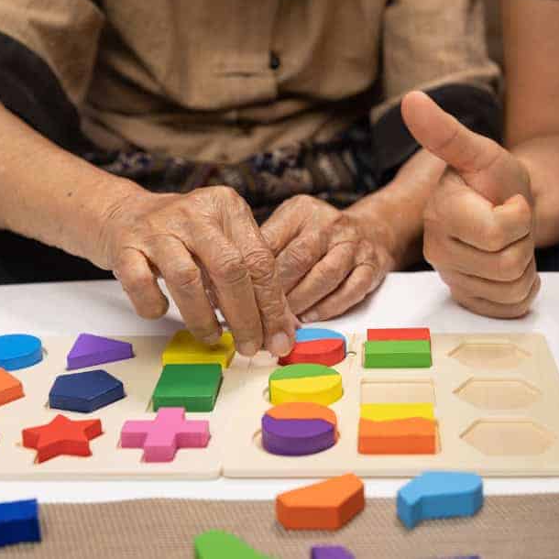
<question>If you measured the pink cross piece at <164, 434> with a tape, what would you get along its longest side?</question>
<answer>0.054m</answer>
<question>Estimate depth: the pink cross piece at <164, 434>.</question>
<answer>0.985m</answer>
